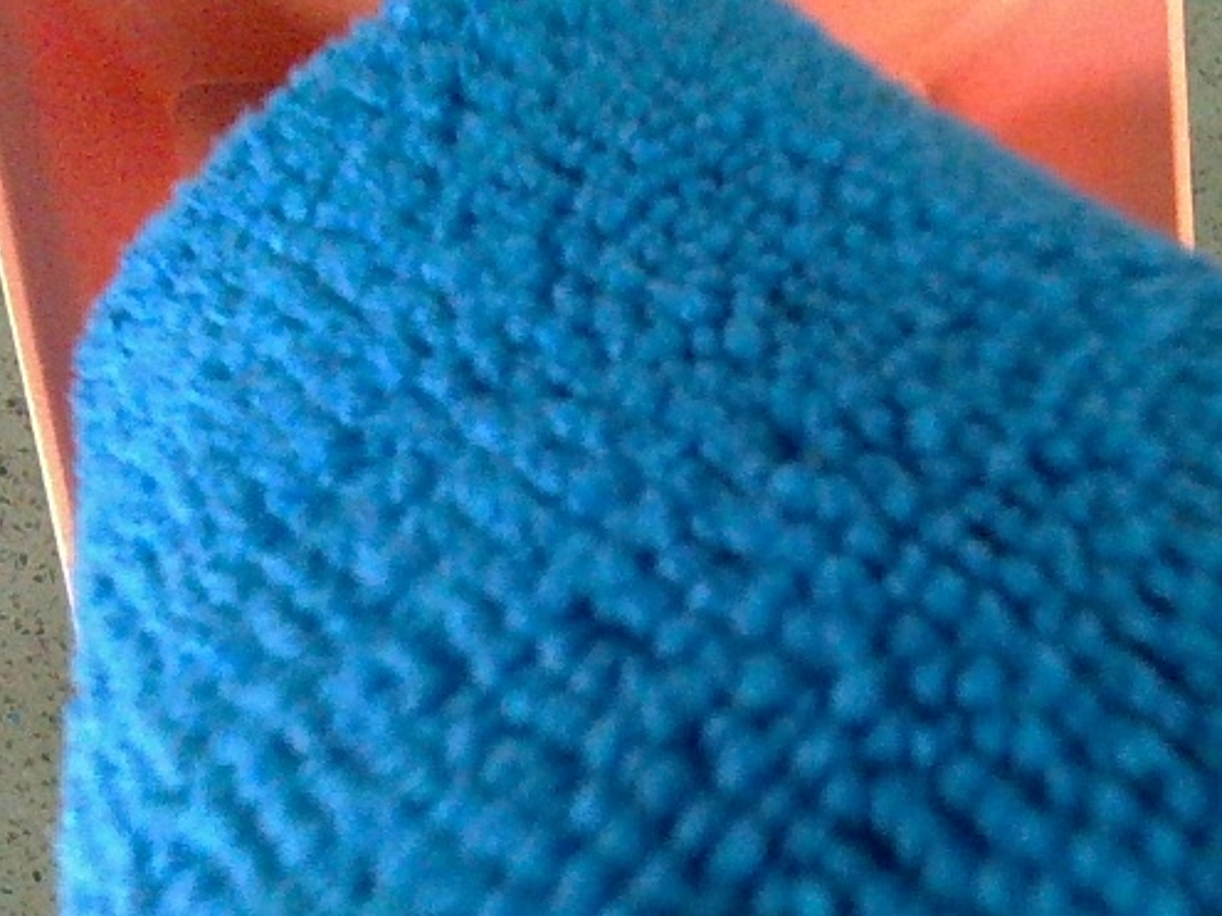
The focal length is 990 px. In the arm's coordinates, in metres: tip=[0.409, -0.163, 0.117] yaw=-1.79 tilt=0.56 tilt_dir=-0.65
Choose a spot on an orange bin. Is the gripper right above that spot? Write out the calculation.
Orange bin: pixel (75, 164)
Going straight down, the gripper lands at: (568, 655)
Gap right in the picture ~ -0.107 m
Gap up in the picture ~ 0.105 m
Picture right, in the arm's axes = (cos(yaw), sin(yaw)) = (cos(-1.79), sin(-1.79)) = (-0.217, -0.976)
Picture up, in the arm's axes = (-sin(yaw), cos(yaw)) = (0.976, -0.217)
Move = gap right * picture right + gap up * picture up = -0.107 * (-0.217, -0.976) + 0.105 * (0.976, -0.217) = (0.126, 0.082) m
New position = tip + move = (0.409, -0.163) + (0.126, 0.082) = (0.535, -0.081) m
Length of the move = sqrt(0.126**2 + 0.082**2) = 0.150 m
Lined up (within 0.02 m)? 0.150 >= 0.02, so no
